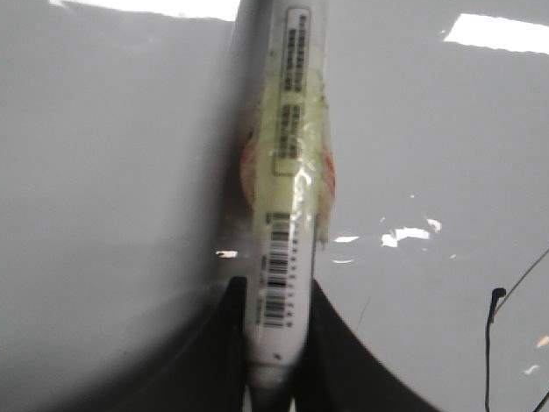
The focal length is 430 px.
what depth is the spot at pixel x=179, y=386 at
Tell me briefly.
=> It's 2.7 inches away.
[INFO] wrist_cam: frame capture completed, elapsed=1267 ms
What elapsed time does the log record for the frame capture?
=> 1267 ms
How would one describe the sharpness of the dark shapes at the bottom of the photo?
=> Blurred and out of focus
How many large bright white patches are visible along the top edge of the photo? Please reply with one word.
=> Two
Is the spot @ x=288, y=215 at less than 8 inches from the camera? Return a boolean.
=> True
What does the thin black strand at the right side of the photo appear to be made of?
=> Wire or flexible cable
